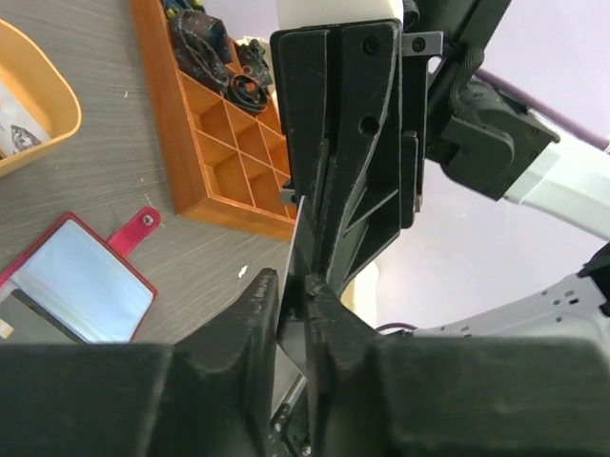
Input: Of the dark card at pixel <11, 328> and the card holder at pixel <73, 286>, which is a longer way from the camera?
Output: the card holder
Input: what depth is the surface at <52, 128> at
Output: about 13.1 in
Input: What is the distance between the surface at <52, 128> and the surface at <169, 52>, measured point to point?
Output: about 8.2 in
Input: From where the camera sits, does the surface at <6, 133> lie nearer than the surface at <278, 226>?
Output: yes
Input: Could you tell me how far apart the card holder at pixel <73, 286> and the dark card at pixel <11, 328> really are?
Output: about 2.1 in
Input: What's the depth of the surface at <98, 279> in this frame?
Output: about 12.5 in
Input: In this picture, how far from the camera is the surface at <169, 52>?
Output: about 19.3 in
